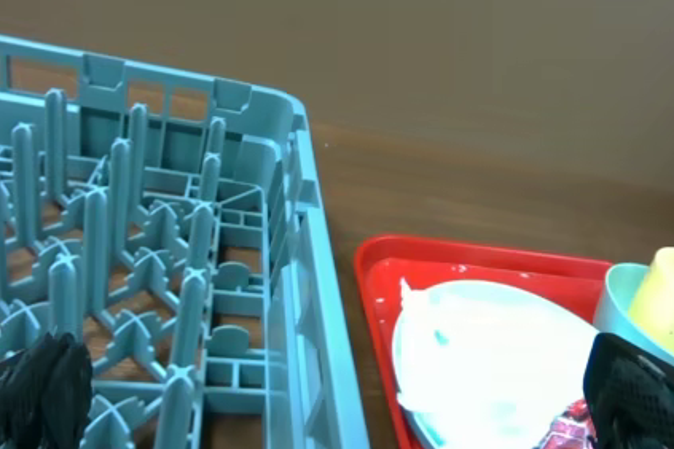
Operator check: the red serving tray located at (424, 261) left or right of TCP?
Right
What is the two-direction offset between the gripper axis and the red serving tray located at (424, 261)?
Right: 7.2 cm; down: 18.0 cm
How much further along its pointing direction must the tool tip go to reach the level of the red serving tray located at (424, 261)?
28.6 cm
